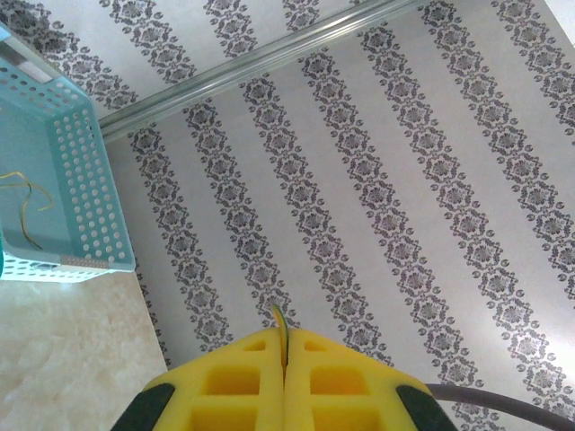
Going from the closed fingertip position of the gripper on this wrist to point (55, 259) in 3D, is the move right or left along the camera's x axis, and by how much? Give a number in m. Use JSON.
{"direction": "left", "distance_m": 0.220}

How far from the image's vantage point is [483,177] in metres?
0.672

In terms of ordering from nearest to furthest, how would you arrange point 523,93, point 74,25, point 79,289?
point 79,289 < point 74,25 < point 523,93

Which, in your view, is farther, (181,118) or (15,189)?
(181,118)

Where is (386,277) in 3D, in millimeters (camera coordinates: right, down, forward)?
(200, 113, 673)

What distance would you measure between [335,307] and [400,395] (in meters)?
0.637

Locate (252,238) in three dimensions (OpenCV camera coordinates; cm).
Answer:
(-5.7, 4.0, 71.3)

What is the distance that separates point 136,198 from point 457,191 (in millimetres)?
652

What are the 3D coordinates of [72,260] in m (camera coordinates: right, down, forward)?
(-0.215, 0.044, 0.360)

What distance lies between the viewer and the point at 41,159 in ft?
1.656

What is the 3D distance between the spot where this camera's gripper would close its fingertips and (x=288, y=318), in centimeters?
61.2

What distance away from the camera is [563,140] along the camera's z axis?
25.98 inches

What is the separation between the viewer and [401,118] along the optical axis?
706mm

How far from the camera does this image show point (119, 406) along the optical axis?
0.463m

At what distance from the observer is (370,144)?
0.707m

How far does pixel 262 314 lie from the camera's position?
69.1 centimetres

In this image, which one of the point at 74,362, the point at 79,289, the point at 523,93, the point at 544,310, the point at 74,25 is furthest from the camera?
the point at 523,93

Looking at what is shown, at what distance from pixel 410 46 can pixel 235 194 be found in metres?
0.471

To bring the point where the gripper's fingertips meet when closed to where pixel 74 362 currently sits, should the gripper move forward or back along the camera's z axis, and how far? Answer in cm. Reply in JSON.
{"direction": "forward", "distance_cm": 32.6}

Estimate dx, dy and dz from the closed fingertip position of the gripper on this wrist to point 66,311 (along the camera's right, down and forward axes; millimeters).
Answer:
(-272, 83, 348)

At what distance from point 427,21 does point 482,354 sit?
662 mm

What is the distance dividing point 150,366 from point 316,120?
0.548 meters

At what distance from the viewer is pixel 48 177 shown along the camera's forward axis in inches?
19.86

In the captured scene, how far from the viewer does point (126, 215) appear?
2.447 feet

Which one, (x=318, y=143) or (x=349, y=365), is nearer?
(x=349, y=365)

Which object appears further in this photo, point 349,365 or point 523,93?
point 523,93

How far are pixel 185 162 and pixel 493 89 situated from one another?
25.16 inches
